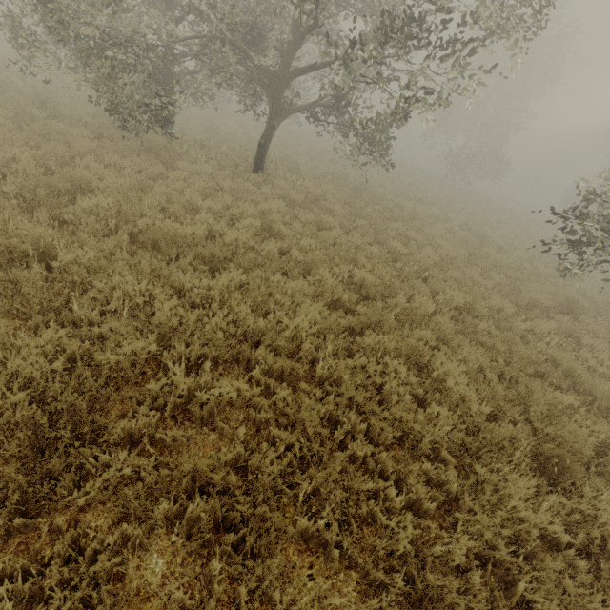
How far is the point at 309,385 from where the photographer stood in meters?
4.43

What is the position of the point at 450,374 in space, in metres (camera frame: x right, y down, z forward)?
(2.27, 1.08, 4.77)

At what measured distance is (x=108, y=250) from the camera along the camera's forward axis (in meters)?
4.98

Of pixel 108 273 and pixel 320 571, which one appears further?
pixel 108 273

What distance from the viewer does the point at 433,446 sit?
3.91m

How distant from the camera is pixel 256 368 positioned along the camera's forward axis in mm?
4004

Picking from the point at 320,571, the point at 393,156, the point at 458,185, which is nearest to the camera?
the point at 320,571

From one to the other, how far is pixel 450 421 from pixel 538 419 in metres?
1.74

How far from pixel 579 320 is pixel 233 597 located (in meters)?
11.5

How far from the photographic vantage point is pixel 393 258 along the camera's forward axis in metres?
9.34

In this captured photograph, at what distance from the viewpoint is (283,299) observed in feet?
17.6

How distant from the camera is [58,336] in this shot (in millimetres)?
3469

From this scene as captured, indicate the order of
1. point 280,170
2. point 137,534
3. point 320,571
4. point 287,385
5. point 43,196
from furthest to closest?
point 280,170
point 43,196
point 287,385
point 320,571
point 137,534

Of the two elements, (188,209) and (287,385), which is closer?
(287,385)

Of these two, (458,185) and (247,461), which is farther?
(458,185)

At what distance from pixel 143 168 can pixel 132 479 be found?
8.91m

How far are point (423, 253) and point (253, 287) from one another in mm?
6843

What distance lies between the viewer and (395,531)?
9.30 ft

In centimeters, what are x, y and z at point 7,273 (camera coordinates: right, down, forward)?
(-414, -44, 424)

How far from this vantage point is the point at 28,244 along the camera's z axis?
13.6ft

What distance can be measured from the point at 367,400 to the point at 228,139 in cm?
1611

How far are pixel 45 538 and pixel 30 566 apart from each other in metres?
0.28
